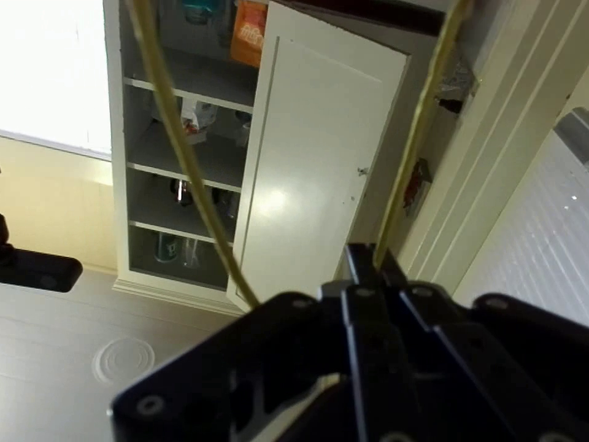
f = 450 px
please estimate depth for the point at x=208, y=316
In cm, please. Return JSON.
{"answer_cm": 214}
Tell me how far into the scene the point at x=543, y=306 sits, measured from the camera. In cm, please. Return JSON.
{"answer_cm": 72}
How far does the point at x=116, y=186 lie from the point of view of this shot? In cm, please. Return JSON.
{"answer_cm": 158}
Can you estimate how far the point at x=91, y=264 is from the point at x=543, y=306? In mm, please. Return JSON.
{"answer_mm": 2169}
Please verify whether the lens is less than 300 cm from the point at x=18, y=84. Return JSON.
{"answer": true}
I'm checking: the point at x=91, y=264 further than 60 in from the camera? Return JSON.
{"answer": true}
